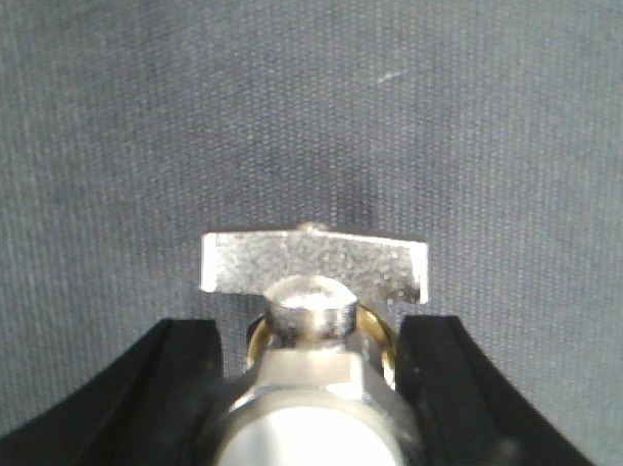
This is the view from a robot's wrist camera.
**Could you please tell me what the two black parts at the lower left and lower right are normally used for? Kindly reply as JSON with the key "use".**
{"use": "gripping and holding objects"}

**Work out how far the dark grey woven conveyor at [314, 108] is from the camera's viewpoint. In millimeters, please.**
about 145 millimetres

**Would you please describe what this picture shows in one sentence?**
A shiny silvery metal fitting with a flat crosspiece and a gold-coloured ring sits between black gripper fingers, over a dark grey woven surface.

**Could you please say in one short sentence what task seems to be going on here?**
A gripper seems to be picking up or handling a metal part.

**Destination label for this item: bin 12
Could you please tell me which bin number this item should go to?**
Bin 12

